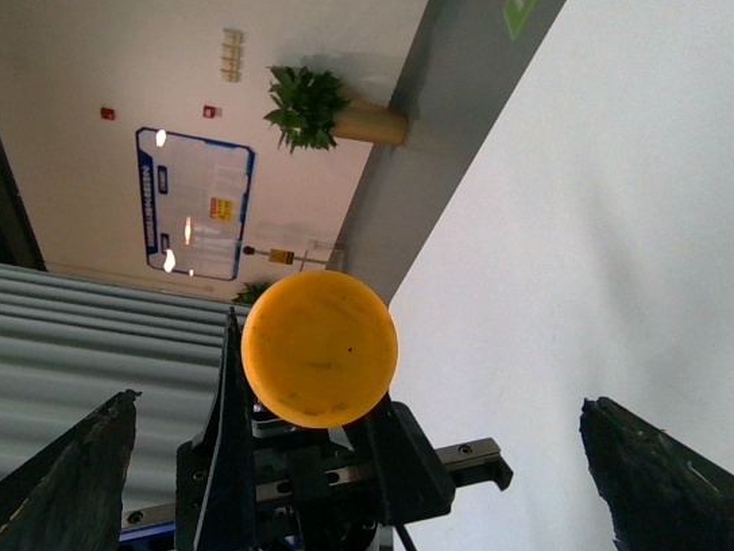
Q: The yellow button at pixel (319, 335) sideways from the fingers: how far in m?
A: The side offset from the fingertips to the yellow button at pixel (319, 335) works out to 0.005 m to the left.
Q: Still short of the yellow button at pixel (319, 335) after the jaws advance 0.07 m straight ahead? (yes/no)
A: no
